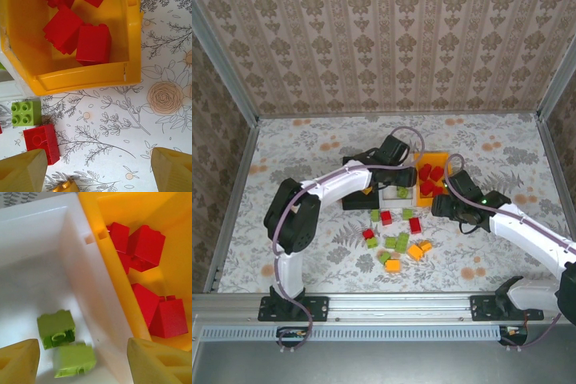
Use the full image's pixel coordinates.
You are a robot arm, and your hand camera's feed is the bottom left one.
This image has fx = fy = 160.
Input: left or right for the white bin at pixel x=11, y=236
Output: left
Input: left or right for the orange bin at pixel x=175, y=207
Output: right
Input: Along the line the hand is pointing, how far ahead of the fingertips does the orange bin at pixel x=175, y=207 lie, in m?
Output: 0.106 m
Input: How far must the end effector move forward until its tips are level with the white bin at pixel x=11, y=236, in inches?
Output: 2.2 in
